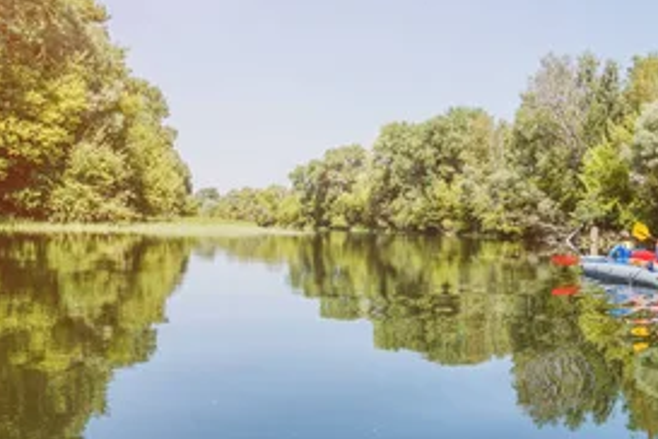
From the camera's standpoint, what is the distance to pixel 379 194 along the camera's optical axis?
7153 cm

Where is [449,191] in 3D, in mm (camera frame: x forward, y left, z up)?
(59173, -10128, 2389)

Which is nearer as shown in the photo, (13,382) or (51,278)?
(13,382)

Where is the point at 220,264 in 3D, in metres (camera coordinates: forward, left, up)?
(25.55, 3.77, -1.52)

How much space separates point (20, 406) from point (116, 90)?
39640mm

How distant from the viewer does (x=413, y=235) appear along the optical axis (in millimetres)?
61233

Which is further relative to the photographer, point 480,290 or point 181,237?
point 181,237

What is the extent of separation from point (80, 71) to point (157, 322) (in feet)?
102

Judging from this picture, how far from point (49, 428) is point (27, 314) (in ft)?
18.9

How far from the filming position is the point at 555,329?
465 inches

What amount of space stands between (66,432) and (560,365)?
5939 millimetres

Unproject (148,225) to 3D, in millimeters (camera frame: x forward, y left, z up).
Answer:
(48638, 11978, -312)

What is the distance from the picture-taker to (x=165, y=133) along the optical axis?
3005 inches

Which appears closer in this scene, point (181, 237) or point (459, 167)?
point (181, 237)

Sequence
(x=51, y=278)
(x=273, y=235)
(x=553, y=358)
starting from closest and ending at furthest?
(x=553, y=358) < (x=51, y=278) < (x=273, y=235)

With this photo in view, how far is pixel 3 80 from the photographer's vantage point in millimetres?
35667

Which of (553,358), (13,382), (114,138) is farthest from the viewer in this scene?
(114,138)

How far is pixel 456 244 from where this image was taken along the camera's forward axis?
4305 cm

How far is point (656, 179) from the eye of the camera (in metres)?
33.4

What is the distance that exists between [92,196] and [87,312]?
29.5m

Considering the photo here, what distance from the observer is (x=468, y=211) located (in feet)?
184

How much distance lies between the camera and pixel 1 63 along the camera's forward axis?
35890 millimetres

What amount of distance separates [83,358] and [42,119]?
30.3 m
